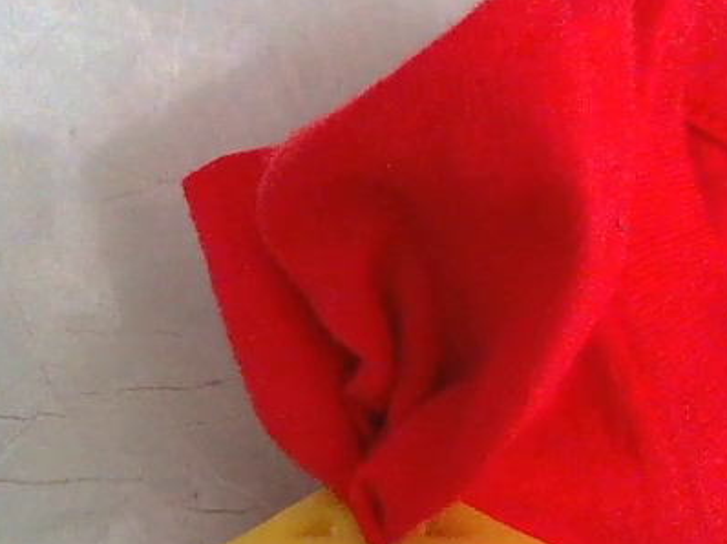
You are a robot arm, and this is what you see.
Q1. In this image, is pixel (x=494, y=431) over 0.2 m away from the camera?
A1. Nope.

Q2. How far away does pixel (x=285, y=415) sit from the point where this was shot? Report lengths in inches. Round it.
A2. 3 in.

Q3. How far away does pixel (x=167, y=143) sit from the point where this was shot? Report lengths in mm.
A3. 116 mm.

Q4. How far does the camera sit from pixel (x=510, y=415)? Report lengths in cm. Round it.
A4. 8 cm.

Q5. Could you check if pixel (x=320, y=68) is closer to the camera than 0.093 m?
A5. Nope.

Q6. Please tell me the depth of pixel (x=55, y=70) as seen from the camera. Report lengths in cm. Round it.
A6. 11 cm.

